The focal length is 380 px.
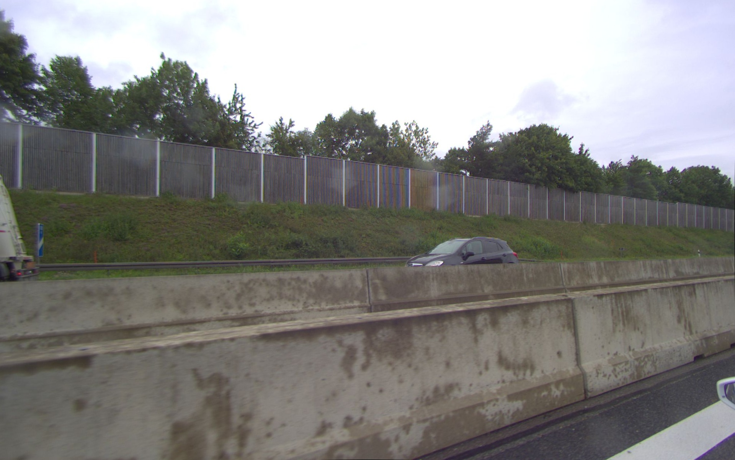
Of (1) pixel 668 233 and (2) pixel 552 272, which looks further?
(1) pixel 668 233

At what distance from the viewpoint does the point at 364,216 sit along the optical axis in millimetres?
35230

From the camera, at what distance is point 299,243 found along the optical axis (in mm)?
28266

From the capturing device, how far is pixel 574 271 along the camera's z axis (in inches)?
414

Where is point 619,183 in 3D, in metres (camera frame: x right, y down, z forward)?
(43.95, -8.27, 66.45)

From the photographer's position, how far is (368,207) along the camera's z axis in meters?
36.9

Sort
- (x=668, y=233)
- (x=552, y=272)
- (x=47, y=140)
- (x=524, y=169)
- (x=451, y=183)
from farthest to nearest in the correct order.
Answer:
1. (x=668, y=233)
2. (x=524, y=169)
3. (x=451, y=183)
4. (x=47, y=140)
5. (x=552, y=272)

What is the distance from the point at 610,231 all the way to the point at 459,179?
2682 cm

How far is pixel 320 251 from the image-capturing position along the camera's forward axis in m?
28.0

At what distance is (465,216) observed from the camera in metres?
42.9

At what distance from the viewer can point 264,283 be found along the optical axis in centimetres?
617

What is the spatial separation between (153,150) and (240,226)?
9303 millimetres

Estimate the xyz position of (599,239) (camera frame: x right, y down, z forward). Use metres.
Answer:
(29.85, 0.86, 49.04)

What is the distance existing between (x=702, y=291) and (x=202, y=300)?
278 inches

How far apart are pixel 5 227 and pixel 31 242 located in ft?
2.56

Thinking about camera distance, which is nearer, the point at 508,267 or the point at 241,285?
the point at 241,285

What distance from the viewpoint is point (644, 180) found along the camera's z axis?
6804cm

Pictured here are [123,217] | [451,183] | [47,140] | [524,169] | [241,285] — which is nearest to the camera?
[241,285]

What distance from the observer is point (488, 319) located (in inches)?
120

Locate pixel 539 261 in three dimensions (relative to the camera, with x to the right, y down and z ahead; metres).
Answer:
(4.41, 0.72, 9.85)

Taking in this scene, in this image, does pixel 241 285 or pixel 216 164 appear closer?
pixel 241 285

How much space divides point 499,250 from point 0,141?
3164cm

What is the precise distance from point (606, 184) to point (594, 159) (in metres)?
5.10
